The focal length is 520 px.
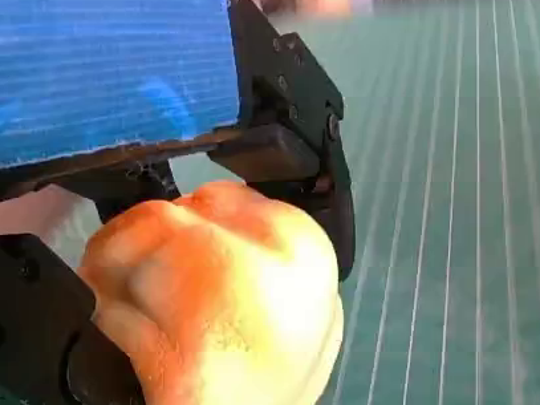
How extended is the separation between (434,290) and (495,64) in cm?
19.1

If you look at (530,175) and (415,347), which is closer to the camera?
(415,347)

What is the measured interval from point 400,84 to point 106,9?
28.9cm

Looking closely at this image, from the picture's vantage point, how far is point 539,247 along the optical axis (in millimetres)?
200

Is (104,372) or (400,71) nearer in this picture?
(104,372)

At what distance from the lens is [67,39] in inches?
2.39

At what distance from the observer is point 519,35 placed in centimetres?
35.1

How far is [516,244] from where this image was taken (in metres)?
0.203

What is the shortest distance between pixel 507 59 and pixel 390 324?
0.218 metres

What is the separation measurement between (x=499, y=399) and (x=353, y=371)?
0.043 m

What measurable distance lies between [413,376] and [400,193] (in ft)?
0.324

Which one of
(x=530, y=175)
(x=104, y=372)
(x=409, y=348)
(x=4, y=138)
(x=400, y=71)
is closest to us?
(x=4, y=138)

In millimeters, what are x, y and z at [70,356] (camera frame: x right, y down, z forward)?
(-33, 25, 82)

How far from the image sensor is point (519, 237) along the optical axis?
206mm

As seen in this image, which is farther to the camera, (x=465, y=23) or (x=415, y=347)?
(x=465, y=23)

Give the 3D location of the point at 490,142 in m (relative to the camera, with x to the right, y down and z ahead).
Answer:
(0.106, -0.029, 0.262)

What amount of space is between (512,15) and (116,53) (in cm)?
37.7

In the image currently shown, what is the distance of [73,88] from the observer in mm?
62

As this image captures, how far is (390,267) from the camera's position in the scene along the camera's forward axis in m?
0.207

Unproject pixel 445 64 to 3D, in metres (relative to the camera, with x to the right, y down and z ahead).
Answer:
(0.109, -0.086, 0.340)

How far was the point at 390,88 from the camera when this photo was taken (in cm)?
32.9

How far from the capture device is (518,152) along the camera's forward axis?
0.251 meters

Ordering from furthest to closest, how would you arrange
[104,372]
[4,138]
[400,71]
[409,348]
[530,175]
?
1. [400,71]
2. [530,175]
3. [409,348]
4. [104,372]
5. [4,138]
